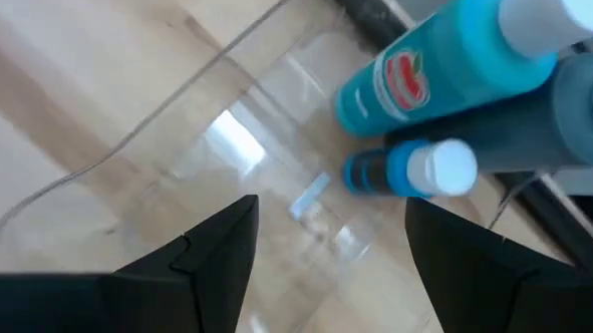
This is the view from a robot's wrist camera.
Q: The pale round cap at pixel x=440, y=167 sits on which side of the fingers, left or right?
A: From what I can see, right.
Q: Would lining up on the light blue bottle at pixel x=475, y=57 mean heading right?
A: Yes.
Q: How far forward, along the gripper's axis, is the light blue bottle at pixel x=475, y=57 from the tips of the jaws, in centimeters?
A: 3.0 cm in the pointing direction.
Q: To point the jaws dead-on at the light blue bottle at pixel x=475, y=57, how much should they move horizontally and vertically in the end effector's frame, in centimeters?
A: The gripper should go 5.4 cm to the right and 4.7 cm up.
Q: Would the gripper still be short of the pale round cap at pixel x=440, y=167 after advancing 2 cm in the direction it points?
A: Yes.
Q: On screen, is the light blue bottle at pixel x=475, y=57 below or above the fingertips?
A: In the image, the light blue bottle at pixel x=475, y=57 is above the fingertips.
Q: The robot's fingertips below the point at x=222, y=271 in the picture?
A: No.
